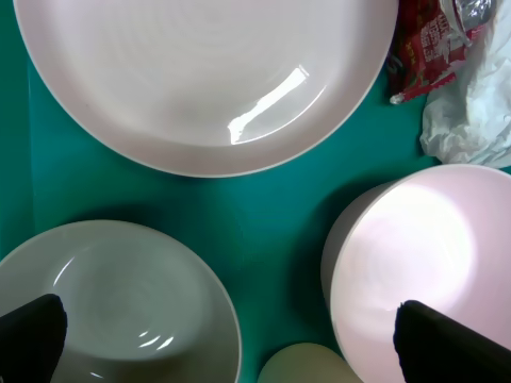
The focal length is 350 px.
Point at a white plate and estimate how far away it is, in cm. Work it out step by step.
Pixel: (211, 85)
Opposite edges: (49, 88), (369, 88)
Size in pixels = 369 - 49 = 320 px
True size ≈ 15.7 cm
Depth = focal length × true size / size in pixels = 350 × 15.7 / 320 = 17.2 cm
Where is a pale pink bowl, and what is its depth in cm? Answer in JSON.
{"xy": [447, 239], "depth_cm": 20.5}
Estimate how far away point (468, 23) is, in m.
0.143
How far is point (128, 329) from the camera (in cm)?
19.5
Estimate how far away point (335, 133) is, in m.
0.196
